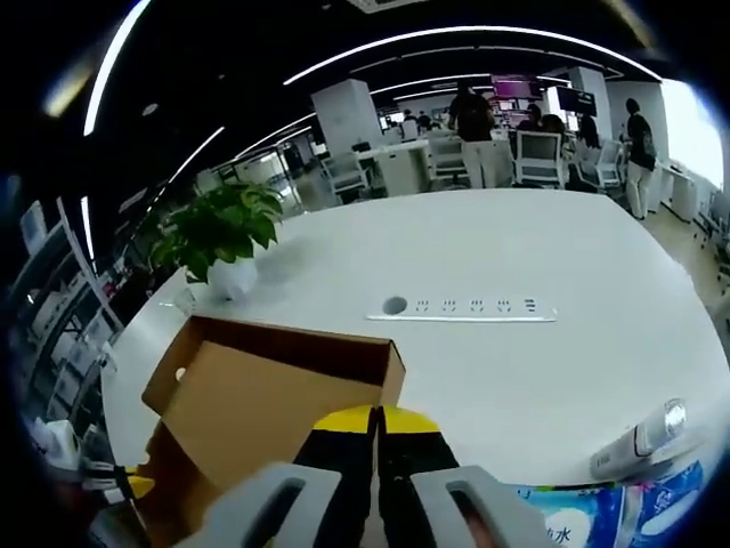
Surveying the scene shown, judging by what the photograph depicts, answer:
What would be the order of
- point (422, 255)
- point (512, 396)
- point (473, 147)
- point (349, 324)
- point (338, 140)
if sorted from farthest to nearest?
1. point (338, 140)
2. point (473, 147)
3. point (422, 255)
4. point (349, 324)
5. point (512, 396)

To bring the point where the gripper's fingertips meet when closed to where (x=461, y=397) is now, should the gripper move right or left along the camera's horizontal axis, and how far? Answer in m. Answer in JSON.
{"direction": "right", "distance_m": 0.085}

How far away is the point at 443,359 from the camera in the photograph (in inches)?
11.42

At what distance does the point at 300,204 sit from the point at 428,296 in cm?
457.4

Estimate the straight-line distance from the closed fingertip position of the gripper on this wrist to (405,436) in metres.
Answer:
0.049

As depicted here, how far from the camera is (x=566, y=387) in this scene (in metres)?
0.198

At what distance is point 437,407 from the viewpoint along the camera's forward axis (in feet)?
0.793

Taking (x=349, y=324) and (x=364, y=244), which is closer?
(x=349, y=324)

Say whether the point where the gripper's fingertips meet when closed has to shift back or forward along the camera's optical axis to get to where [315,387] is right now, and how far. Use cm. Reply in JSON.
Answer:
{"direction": "forward", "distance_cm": 5.5}

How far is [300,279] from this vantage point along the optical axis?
559 mm

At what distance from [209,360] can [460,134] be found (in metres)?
2.748

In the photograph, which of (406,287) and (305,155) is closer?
(406,287)

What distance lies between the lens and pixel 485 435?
0.198m

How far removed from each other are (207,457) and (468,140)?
2826mm

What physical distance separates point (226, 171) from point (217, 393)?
629.4 cm

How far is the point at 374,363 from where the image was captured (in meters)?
0.162

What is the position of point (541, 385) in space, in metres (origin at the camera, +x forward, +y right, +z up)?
(0.215, 0.190, -0.107)

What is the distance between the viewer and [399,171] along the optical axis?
271.8 centimetres

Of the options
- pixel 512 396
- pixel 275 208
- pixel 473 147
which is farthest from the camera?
pixel 473 147

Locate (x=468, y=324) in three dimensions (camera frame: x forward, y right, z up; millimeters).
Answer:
(321, 130, -45)

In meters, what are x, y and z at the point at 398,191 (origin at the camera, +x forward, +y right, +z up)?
(2.878, 0.290, 1.293)

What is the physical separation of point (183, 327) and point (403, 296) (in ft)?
1.145

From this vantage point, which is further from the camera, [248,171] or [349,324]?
[248,171]

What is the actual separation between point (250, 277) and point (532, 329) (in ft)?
2.130

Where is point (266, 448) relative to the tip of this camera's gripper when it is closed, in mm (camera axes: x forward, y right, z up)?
(26, -102, -73)

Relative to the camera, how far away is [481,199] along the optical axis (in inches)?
26.59

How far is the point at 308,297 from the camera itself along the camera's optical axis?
0.486 metres
